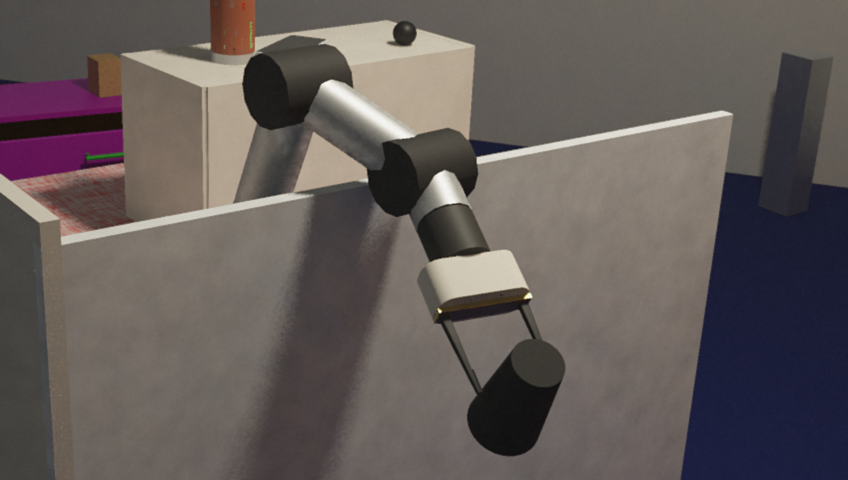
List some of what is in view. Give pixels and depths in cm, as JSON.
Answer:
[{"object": "ball", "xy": [404, 33], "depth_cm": 205.7}]

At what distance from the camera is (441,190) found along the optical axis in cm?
133.3

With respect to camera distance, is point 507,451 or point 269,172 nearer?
point 507,451

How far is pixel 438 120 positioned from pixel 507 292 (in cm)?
85.1

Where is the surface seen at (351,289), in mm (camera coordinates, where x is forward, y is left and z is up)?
(1455, 83, -57)

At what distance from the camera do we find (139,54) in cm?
193.1

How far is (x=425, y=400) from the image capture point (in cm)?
159.0

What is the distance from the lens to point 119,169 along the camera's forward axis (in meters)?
2.23

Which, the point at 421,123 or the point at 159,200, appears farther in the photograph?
the point at 421,123

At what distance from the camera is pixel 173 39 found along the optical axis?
534.9 centimetres

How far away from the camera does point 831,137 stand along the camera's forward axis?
4.77m

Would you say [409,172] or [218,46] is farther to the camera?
[218,46]

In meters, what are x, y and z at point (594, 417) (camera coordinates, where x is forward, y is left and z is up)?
(1.816, -0.243, -0.253)

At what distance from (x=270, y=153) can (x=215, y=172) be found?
0.44 meters

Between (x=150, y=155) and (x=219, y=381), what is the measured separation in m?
0.64

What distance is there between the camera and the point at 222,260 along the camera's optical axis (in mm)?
1332

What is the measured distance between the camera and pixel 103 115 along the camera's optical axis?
331.6 cm

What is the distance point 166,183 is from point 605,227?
0.66 m
